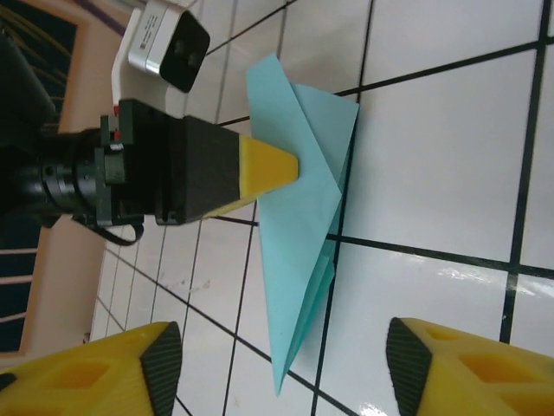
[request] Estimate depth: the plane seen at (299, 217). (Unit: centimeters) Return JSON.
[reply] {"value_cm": 20.6}
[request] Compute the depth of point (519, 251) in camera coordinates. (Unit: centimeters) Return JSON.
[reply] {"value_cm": 14.6}
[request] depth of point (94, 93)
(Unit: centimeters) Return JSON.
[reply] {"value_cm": 70.4}
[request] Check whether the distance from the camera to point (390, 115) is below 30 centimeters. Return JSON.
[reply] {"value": true}
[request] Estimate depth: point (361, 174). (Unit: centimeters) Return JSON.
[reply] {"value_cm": 21.8}
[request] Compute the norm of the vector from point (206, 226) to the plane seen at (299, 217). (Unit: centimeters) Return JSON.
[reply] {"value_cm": 18.6}
